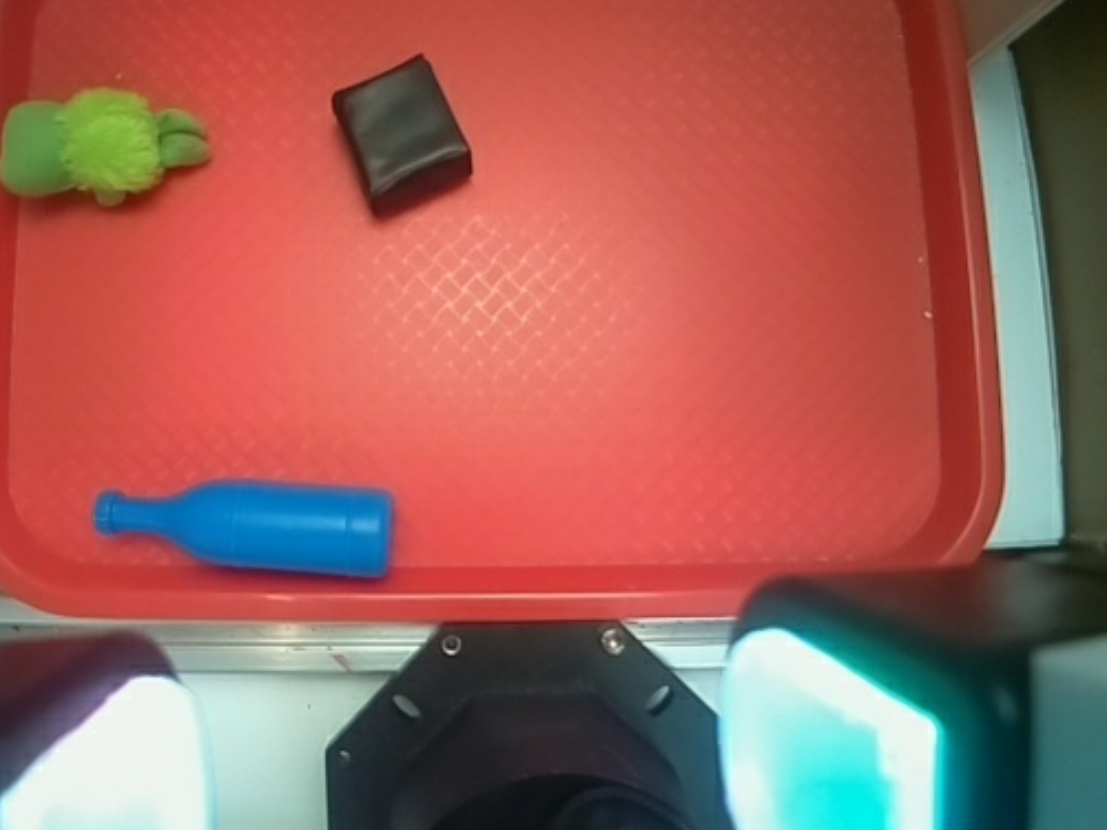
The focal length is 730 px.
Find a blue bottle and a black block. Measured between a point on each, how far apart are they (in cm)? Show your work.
Blue bottle: pixel (251, 532), depth ≈ 25.7 cm
Black block: pixel (404, 131), depth ≈ 26.4 cm
Offset across the image ≈ 15.4 cm
Depth offset = 26.4 − 25.7 = 0.7 cm
Total distance = √(offset across the image² + depth offset²) = √(15.4² + 0.7²) = 15.4 cm
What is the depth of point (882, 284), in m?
0.289
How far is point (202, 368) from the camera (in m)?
0.283
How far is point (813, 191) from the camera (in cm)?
29.0
